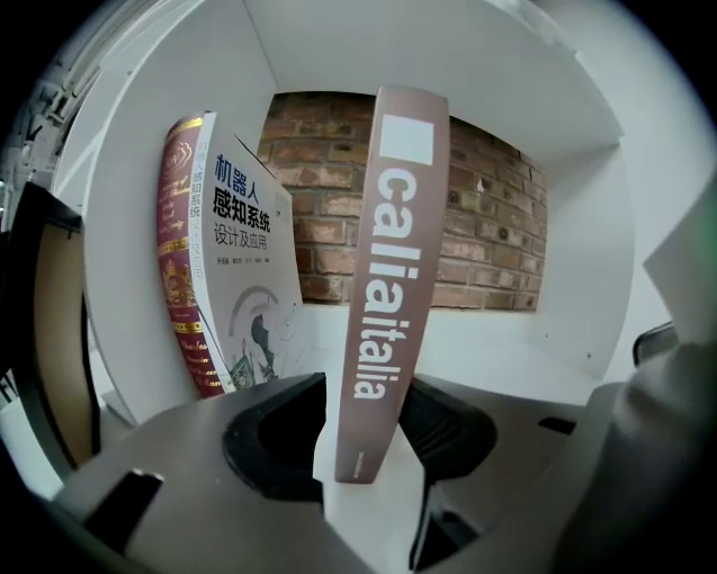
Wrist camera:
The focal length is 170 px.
- Give me the depth of the shelf near column 512, row 359. Tell me briefly.
- Its depth is about 0.285 m.
- Does point column 293, row 277 appear closer to the camera than point column 321, row 159 in this picture? (Y/N)
- Y
- Need to know if point column 215, row 356 is further from the camera than point column 337, row 342. (Y/N)
- N
- In this image, which is closer: point column 260, row 206 or point column 270, row 143? Tell me briefly.
- Point column 260, row 206 is closer to the camera.
